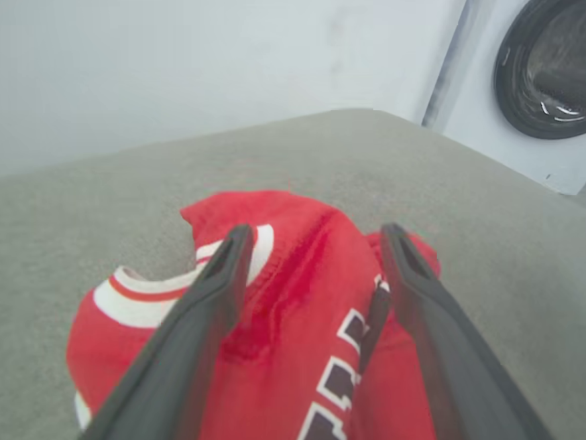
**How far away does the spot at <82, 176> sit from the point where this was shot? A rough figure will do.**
about 12 inches

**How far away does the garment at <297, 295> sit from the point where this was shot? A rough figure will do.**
about 5 inches

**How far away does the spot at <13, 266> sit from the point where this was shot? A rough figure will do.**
about 9 inches

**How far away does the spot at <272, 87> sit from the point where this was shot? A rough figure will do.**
about 26 inches

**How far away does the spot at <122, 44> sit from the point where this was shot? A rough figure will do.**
about 19 inches

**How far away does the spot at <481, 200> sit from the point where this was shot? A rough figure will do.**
about 14 inches

